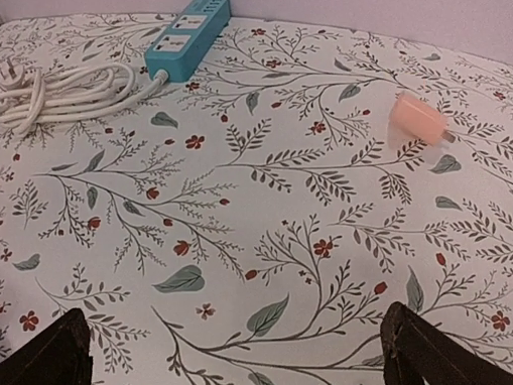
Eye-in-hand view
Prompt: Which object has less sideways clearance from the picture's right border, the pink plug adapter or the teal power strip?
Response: The pink plug adapter.

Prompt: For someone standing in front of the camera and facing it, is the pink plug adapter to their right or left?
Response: Left.

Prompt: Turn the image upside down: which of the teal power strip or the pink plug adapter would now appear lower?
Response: The teal power strip.

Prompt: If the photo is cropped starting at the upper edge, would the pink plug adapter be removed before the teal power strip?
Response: No.

